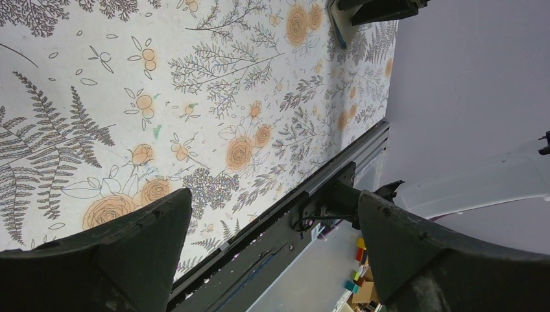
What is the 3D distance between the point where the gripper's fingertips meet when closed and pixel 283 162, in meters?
0.254

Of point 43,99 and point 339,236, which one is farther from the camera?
point 339,236

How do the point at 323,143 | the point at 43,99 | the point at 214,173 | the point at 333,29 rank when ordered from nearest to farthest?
the point at 43,99, the point at 214,173, the point at 333,29, the point at 323,143

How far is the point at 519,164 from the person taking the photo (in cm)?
32.7

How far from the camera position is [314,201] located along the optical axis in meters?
0.498

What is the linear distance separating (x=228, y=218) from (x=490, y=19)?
0.602 meters

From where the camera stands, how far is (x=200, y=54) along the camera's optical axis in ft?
0.823

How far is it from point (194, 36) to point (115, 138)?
109mm

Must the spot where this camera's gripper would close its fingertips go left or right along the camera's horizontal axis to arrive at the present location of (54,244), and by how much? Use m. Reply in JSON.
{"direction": "left", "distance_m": 0.058}

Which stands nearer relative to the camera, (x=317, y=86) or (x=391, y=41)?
(x=317, y=86)

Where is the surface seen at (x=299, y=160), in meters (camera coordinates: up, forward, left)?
(-0.003, 0.438, -0.037)

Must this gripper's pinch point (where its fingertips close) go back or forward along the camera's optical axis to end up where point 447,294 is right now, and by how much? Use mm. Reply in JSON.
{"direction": "back", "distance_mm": 80}

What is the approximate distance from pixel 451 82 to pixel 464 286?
67.1 cm

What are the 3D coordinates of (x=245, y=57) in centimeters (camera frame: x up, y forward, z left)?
(10.7, 29.4, 3.3)

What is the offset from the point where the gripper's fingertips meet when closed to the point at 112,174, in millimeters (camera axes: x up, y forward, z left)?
(6, 71, 128)

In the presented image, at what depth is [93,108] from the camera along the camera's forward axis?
0.645 ft

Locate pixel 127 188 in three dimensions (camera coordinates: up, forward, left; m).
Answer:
(-0.025, 0.233, 0.125)

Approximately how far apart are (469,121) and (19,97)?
743mm

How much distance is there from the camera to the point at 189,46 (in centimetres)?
24.1

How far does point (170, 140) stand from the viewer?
252 mm

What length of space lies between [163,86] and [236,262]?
255 millimetres

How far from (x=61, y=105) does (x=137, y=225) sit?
0.471ft

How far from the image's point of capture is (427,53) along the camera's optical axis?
0.611 metres

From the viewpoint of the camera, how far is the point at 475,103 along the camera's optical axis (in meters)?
0.596

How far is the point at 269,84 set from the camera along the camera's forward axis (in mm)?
335

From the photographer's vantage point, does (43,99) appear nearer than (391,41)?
Yes

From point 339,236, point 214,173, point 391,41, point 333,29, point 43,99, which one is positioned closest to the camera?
point 43,99
